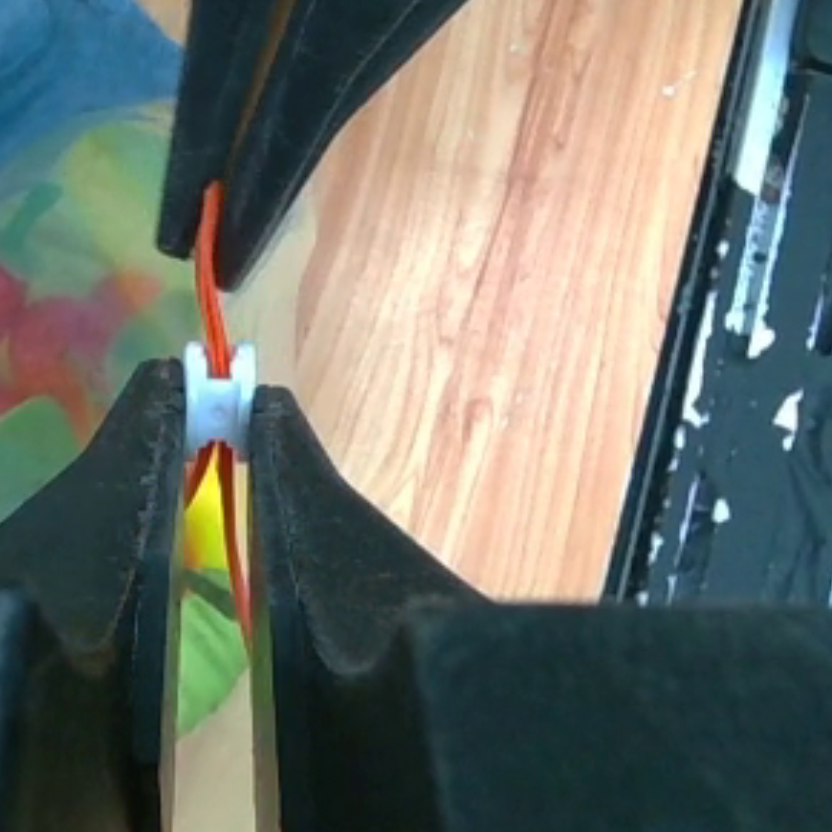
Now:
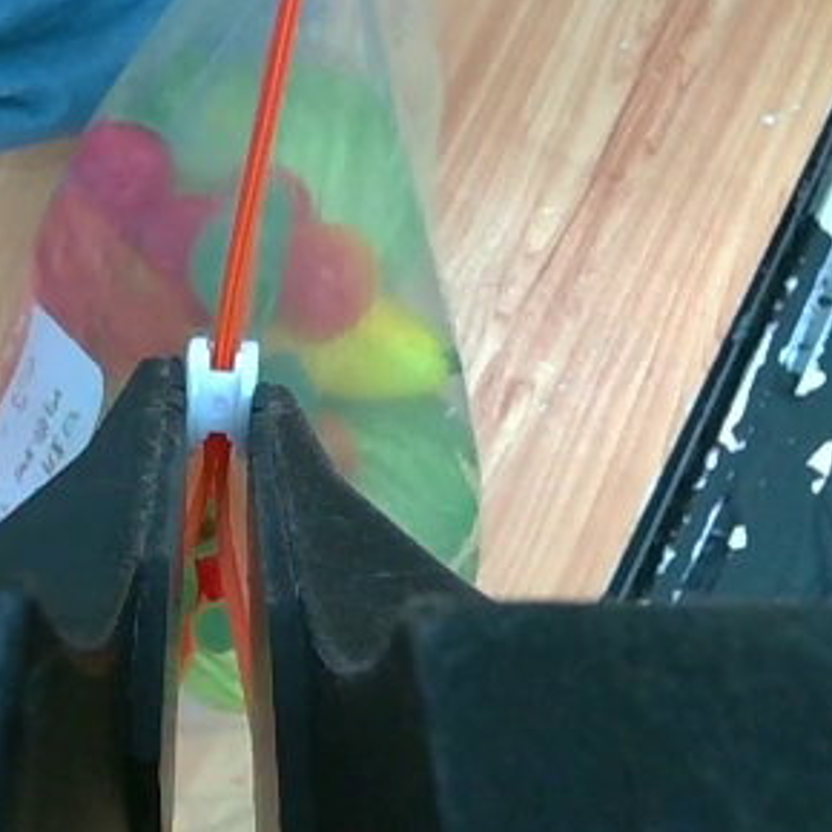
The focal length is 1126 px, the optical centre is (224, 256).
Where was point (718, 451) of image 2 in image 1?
[684, 429]
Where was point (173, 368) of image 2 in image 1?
on the gripper
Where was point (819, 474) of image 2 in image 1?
[787, 431]
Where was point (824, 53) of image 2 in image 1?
[709, 14]
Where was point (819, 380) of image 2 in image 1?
[768, 337]
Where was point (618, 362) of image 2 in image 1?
[569, 362]
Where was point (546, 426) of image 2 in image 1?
[511, 440]
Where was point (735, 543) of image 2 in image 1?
[720, 516]
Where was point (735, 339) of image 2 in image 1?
[680, 313]
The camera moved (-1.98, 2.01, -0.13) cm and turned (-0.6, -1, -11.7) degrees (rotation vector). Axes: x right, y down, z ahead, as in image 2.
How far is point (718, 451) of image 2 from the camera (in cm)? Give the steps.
Same point in image 1: (684, 429)
Lens distortion: small
Corrected for the turn = (684, 429) rotated by (0.6, 1, 11.7) degrees = (662, 510)
Parallax in y = 510 − 451 = 59 px
Pixels from centre = 510 − 256 = 254 px
Depth = (focal length × move down − pixels from centre × move ahead) / parallax = (1126 × 2.01 − 254 × (-0.13)) / 59 = (2263.26 − (-33.02)) / 59 = 2296.28 / 59 = 38.9 cm
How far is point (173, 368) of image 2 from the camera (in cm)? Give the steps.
Same point in image 1: it moves with the camera, so can't triangulate
Depth ≈ 14.5 cm
